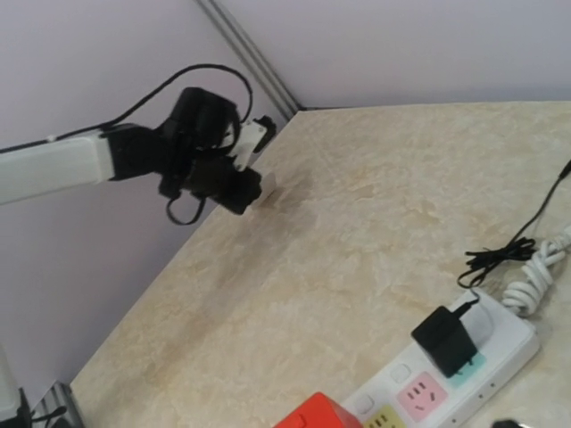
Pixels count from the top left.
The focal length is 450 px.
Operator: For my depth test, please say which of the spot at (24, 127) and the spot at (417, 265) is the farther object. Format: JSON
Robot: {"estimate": "spot at (24, 127)"}
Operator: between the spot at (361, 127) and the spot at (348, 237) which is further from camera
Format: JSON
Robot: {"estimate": "spot at (361, 127)"}
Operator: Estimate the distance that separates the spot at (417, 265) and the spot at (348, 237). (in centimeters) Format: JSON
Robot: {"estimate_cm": 12.1}
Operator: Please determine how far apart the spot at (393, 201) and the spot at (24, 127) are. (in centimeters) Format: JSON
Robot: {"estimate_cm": 60.1}
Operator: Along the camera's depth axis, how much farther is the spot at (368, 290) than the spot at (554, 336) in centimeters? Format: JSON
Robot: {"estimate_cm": 16.2}
